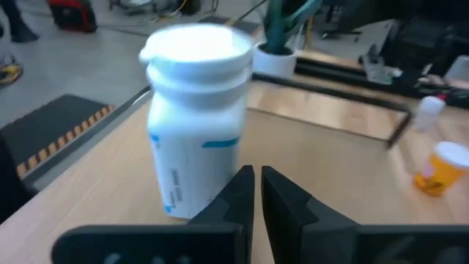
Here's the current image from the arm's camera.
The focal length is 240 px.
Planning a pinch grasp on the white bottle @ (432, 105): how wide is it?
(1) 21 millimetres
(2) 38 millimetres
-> (2)
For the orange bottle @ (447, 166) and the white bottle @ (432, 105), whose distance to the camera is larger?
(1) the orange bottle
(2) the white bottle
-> (2)
